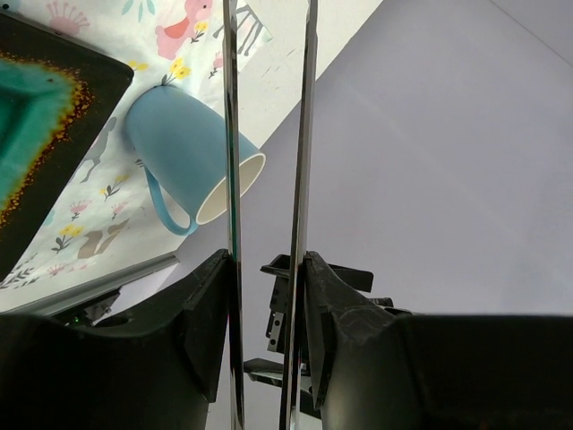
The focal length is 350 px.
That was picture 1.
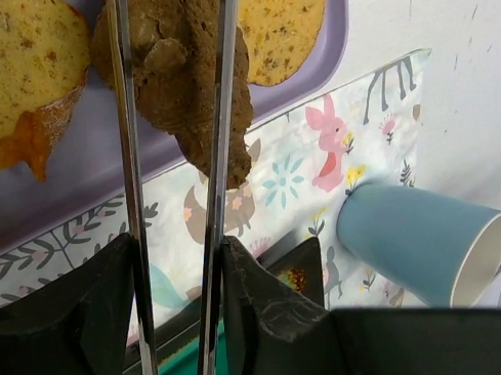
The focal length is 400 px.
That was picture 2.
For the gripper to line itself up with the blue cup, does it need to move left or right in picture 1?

left

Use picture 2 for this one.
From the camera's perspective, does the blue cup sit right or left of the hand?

right

